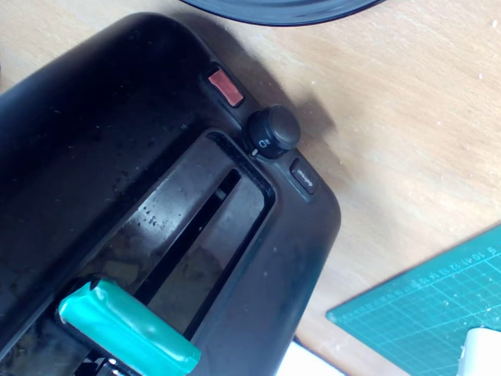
What does the round black knob measure across?
Approximately 3.8 centimetres.
Estimate the real-world distance between the small red button and the round black knob.
Somewhere around 4.7 centimetres.
